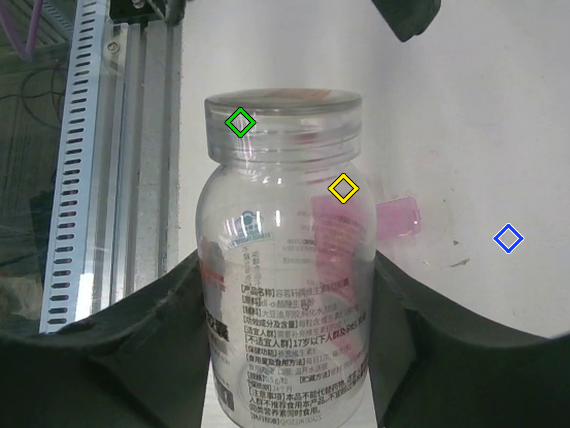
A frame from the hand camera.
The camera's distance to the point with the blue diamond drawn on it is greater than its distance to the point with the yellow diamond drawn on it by 21cm.
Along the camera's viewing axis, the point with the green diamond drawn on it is 9cm out.
